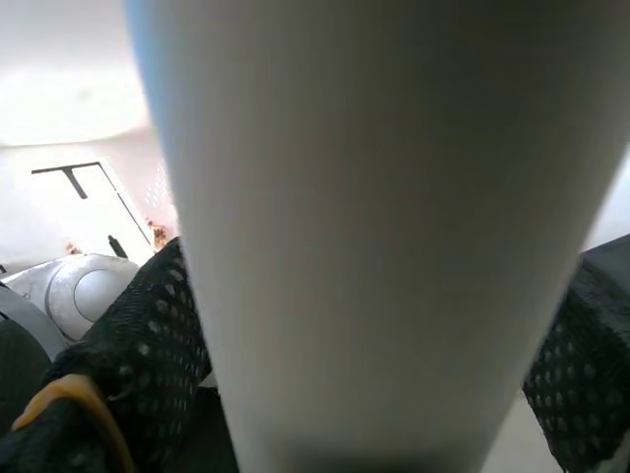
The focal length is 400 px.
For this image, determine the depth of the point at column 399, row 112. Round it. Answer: 0.04 meters.
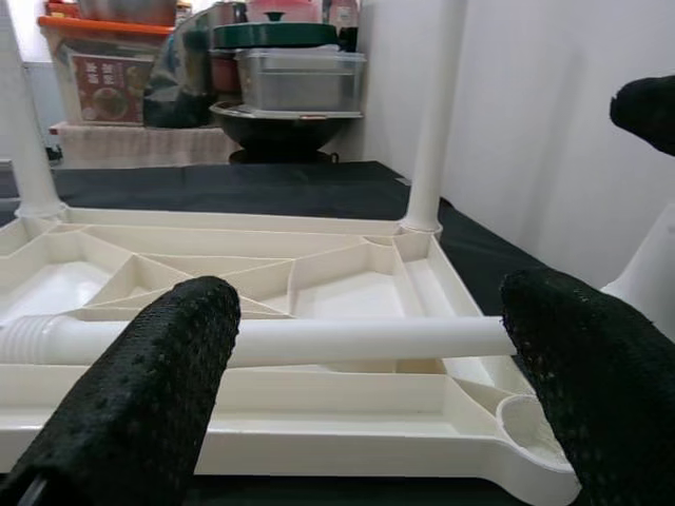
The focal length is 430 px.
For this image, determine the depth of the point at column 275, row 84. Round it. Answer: 0.88 meters.
